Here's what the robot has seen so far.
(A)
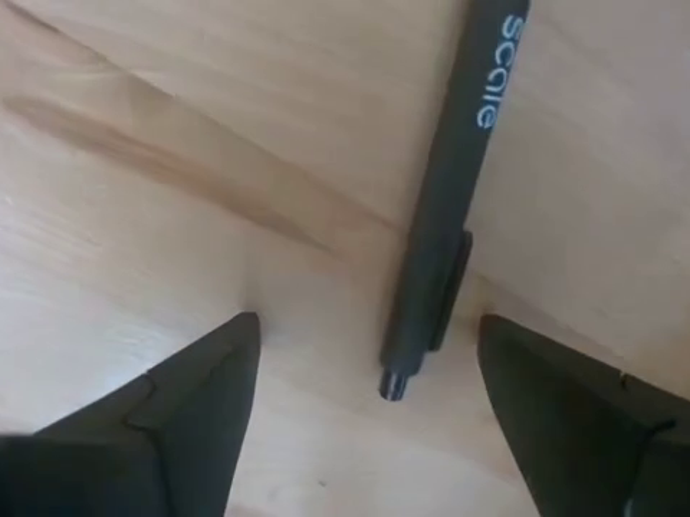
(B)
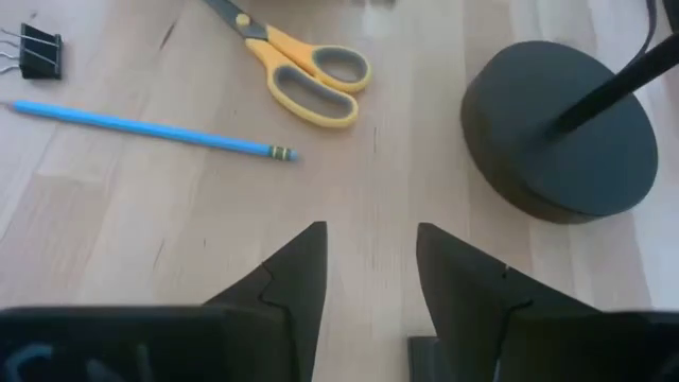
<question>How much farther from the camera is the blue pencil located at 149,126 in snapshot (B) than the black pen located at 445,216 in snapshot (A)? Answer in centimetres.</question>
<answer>12.3 centimeters</answer>
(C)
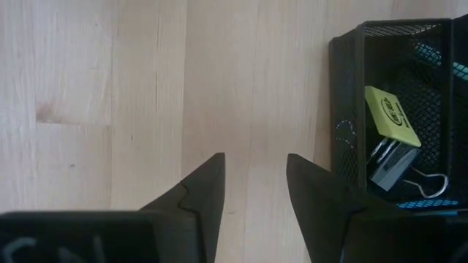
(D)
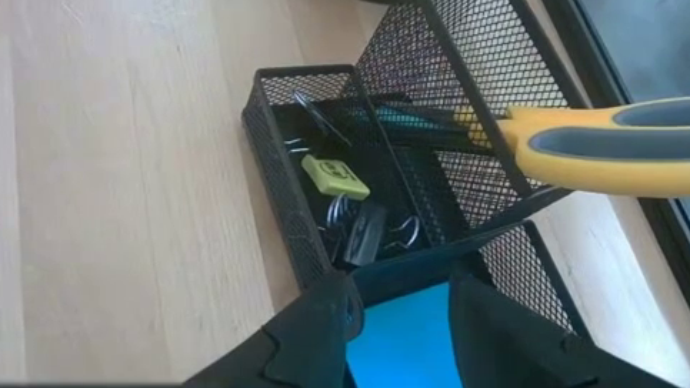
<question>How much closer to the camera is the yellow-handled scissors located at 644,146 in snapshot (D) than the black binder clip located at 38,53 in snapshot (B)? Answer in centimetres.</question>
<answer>9.4 centimeters</answer>
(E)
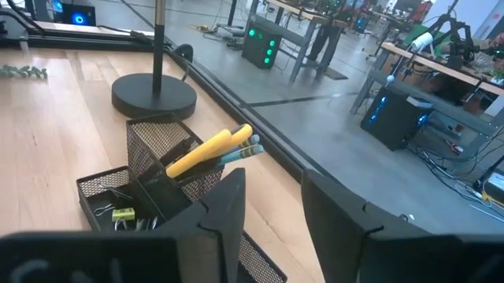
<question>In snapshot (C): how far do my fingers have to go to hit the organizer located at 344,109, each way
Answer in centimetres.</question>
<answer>Right by 5.8 centimeters, up by 1.7 centimeters, forward by 4.6 centimeters</answer>
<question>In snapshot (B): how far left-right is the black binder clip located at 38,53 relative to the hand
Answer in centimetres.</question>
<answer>Left by 20.6 centimeters</answer>
